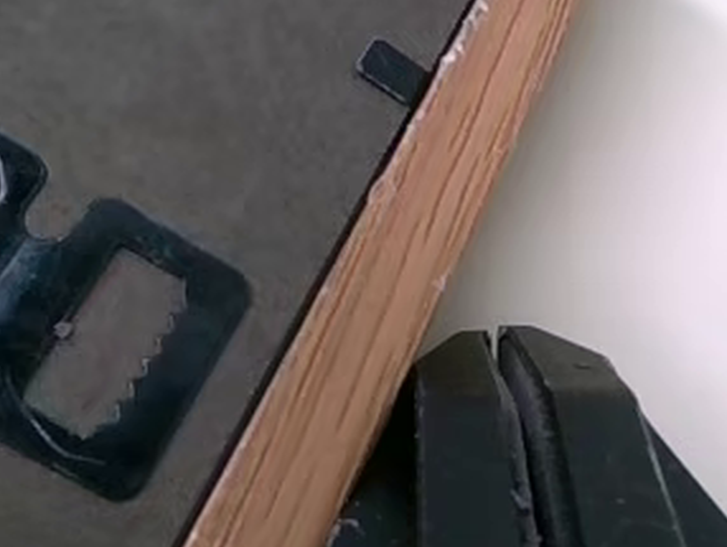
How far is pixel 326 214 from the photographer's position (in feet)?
0.29

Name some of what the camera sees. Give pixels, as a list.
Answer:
- metal hanger clip (54, 314)

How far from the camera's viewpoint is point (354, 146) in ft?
0.30

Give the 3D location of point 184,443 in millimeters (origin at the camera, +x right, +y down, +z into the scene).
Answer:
(-14, 13, 79)

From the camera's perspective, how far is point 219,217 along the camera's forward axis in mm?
87

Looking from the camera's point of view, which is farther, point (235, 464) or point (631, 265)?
point (631, 265)

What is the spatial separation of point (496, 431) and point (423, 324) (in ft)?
0.04

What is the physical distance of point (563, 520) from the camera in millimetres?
67

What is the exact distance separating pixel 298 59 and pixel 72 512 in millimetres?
44

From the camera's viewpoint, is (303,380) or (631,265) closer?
(303,380)

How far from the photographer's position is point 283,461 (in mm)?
78

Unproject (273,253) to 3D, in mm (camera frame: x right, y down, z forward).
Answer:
(-8, -2, 86)

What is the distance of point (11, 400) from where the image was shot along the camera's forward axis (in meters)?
0.08

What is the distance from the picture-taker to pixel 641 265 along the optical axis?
0.11 metres

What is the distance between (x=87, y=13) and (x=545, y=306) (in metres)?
0.06

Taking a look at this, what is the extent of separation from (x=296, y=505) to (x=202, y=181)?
0.095ft

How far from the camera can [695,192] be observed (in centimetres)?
11.8
